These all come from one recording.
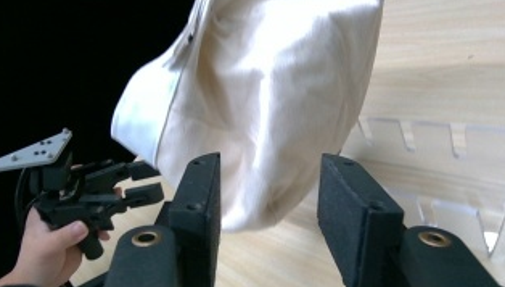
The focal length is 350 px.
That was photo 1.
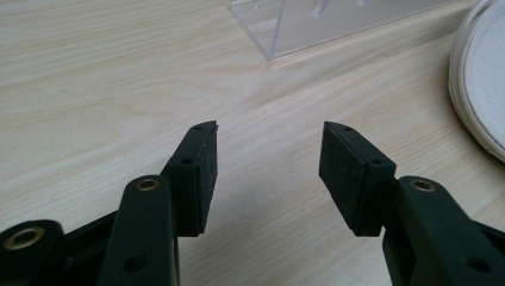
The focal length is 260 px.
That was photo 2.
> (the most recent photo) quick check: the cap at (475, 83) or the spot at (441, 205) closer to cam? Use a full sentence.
Measured from the camera, the closer of the cap at (475, 83) and the spot at (441, 205) is the spot at (441, 205).
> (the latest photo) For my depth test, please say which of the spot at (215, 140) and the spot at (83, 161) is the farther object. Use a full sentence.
When the spot at (215, 140) and the spot at (83, 161) are compared by camera distance, the farther is the spot at (83, 161).
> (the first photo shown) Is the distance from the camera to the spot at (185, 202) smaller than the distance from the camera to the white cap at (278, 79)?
yes
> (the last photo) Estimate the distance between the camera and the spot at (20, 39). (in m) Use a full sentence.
Looking through the camera, the spot at (20, 39) is about 0.167 m away.
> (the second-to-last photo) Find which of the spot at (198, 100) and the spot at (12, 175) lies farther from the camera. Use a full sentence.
Looking at the spot at (198, 100) and the spot at (12, 175), the one further back is the spot at (12, 175).
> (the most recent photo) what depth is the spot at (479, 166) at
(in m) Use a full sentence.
The spot at (479, 166) lies at roughly 0.161 m from the camera.
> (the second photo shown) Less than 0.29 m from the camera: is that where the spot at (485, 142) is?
yes
